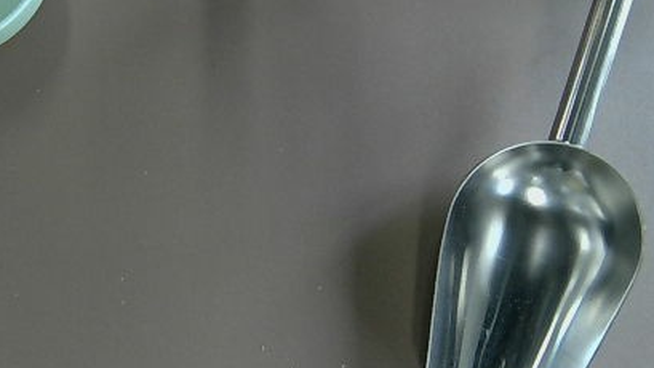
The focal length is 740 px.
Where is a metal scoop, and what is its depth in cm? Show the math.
Location: (538, 282)
Edge pixels: (465, 180), (638, 212)
Size in the image = √((638 - 465)² + (212 - 180)²) = 176 px
Actual size ≈ 8.6 cm
Depth = focal length × actual size / size in the image = 740 × 8.6 / 176 = 36.2 cm
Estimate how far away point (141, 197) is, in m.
0.40
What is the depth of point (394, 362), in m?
0.39
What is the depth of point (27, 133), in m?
0.41
